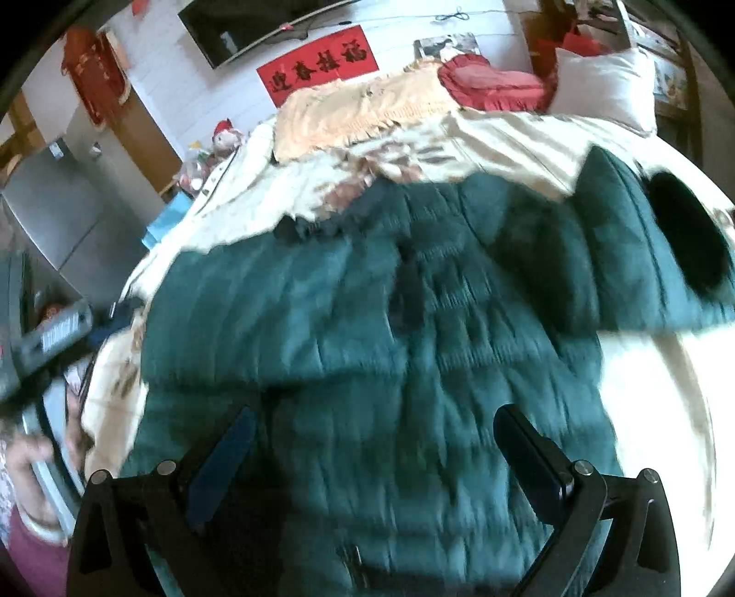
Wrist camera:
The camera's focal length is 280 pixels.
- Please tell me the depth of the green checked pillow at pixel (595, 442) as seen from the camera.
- Green checked pillow not found.
